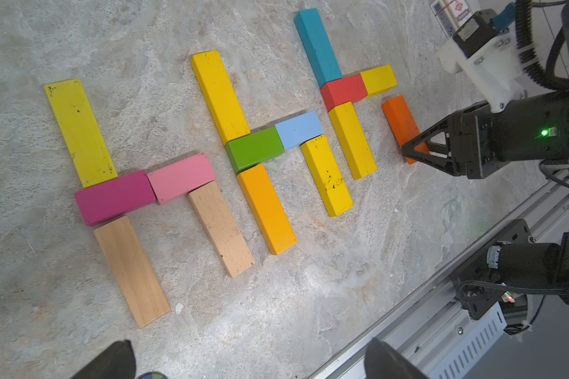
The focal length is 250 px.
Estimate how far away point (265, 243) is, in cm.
27.5
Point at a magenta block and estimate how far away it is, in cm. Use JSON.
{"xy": [113, 198], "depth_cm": 22.3}
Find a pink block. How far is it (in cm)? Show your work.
Position in the image: (180, 178)
Edges: (152, 189), (211, 166)
Span in the image = √((211 - 152)² + (189 - 166)²) = 63 px
Physical span ≈ 6.1 cm
Depth = focal length · physical span / span in the image = 250 · 6.1 / 63 = 24.2 cm
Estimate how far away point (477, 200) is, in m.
0.411
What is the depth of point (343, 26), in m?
0.352
